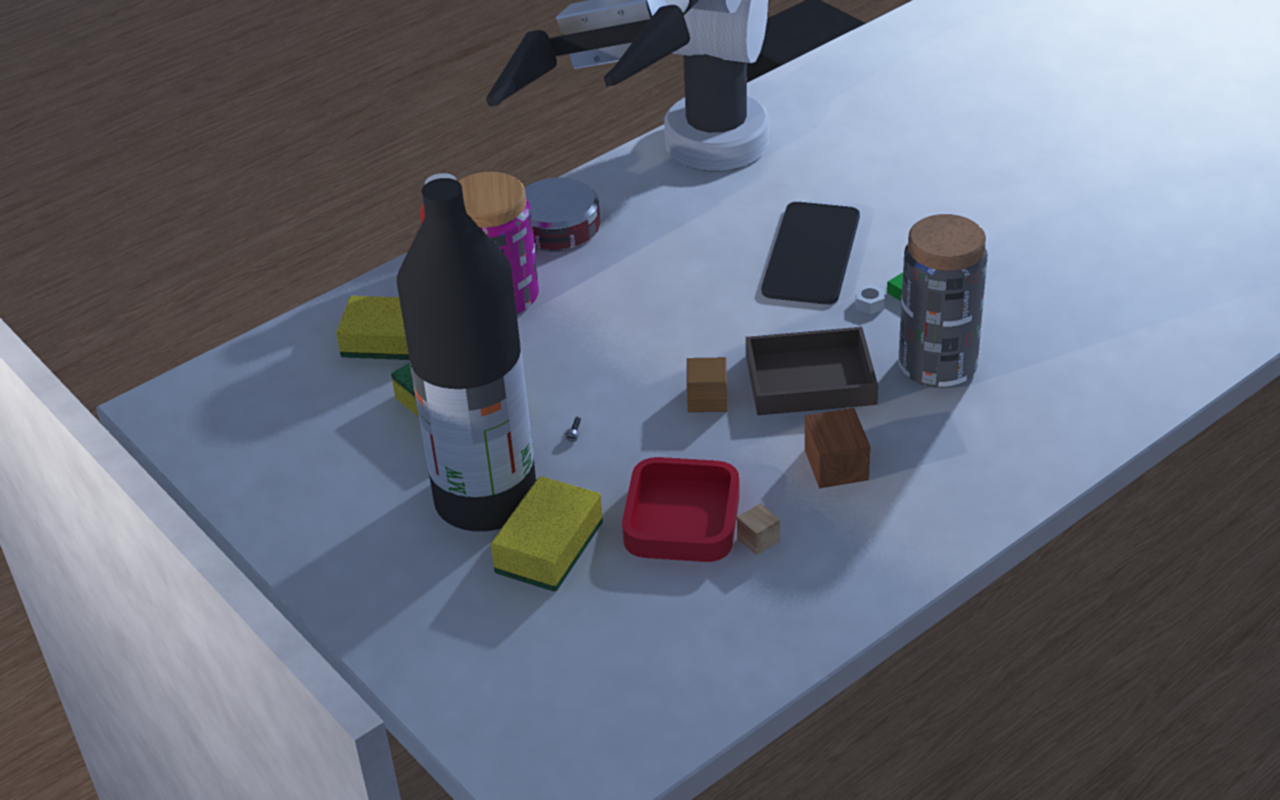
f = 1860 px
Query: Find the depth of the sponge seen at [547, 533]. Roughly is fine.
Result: ~5 feet
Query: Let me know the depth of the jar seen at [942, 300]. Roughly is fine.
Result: ~5 feet
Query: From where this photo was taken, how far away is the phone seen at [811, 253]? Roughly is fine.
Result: ~6 feet
